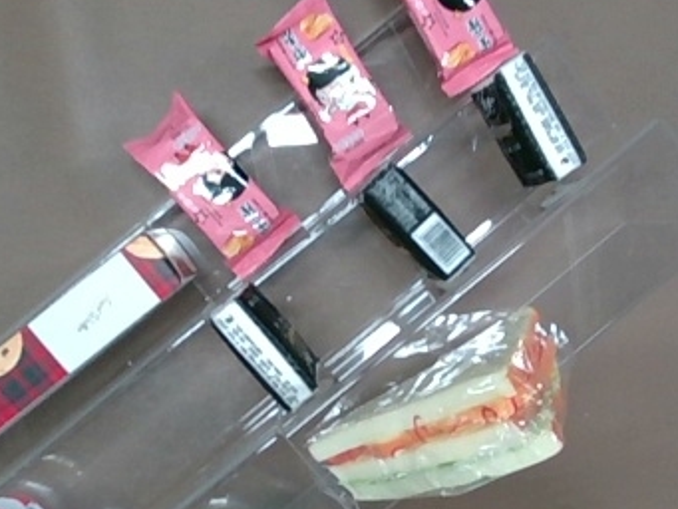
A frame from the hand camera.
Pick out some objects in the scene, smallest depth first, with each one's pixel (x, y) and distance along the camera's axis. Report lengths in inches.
wrapped sandwich: [492, 406], 13.9 in
silver foil package: [533, 132], 17.6 in
silver foil package: [259, 335], 17.6 in
pink snack package: [219, 197], 20.3 in

